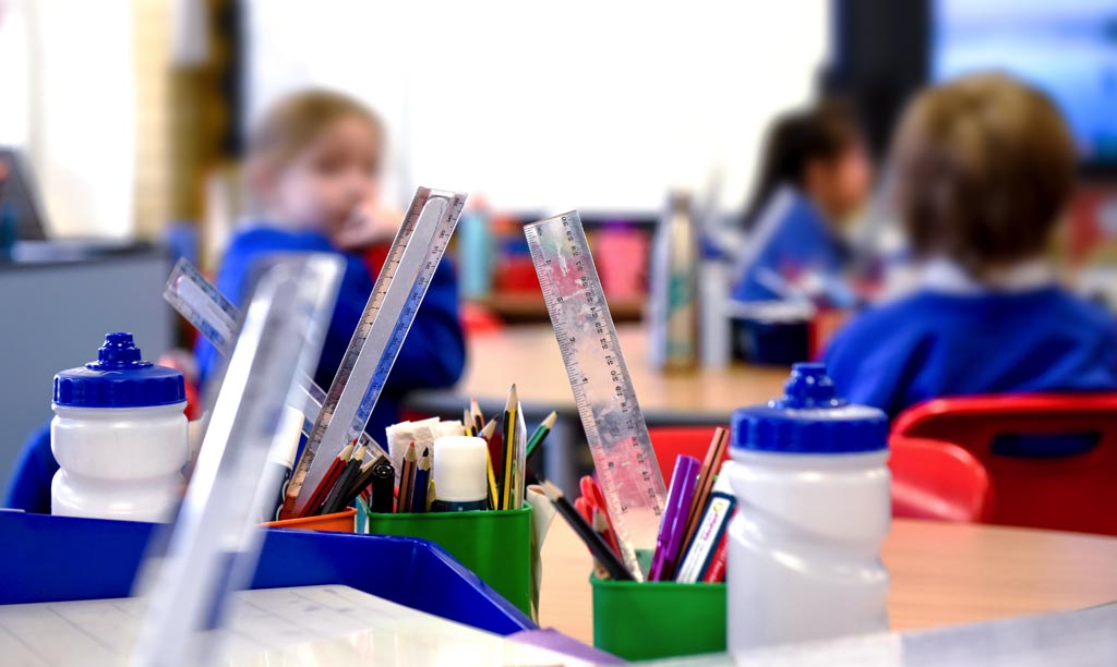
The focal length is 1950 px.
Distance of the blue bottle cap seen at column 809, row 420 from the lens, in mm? About 972 mm
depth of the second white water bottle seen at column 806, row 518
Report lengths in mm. About 970 mm
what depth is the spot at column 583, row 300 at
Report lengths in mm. About 1126 mm
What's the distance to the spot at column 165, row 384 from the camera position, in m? About 1.148 m
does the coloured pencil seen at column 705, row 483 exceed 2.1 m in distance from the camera No
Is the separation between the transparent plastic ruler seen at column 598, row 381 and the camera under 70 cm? No
